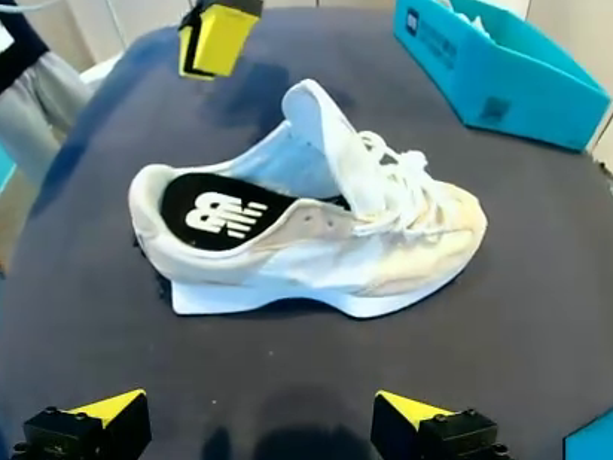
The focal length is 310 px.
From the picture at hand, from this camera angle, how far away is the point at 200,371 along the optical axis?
0.222 metres

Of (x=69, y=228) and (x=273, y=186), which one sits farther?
(x=69, y=228)

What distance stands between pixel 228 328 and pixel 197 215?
0.327 ft

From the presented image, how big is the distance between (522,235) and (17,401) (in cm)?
59.2

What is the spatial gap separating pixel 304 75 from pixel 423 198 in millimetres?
351

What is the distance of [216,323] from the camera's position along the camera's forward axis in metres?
0.245

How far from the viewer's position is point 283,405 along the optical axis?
0.685 ft

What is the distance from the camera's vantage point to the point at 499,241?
0.968 ft

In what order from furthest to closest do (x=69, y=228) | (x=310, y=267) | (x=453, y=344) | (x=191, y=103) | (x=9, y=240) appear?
1. (x=9, y=240)
2. (x=191, y=103)
3. (x=69, y=228)
4. (x=453, y=344)
5. (x=310, y=267)

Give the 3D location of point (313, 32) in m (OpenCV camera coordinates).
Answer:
(0.031, -0.437, 0.591)

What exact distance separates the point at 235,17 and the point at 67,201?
0.348m

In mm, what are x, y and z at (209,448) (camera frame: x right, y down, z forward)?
(-70, 164, 186)

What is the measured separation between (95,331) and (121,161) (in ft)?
0.781

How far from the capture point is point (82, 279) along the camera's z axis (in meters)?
0.268

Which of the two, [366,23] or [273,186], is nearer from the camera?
[273,186]

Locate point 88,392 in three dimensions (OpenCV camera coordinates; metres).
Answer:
(-0.194, 0.140, 0.203)

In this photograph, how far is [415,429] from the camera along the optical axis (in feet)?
0.233

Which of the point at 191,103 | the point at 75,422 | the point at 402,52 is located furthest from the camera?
the point at 402,52

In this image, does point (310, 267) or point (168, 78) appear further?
point (168, 78)

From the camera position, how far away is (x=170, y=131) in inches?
15.48

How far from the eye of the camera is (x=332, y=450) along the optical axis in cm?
18.9

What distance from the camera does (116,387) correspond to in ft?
0.682

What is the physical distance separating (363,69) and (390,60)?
0.259ft
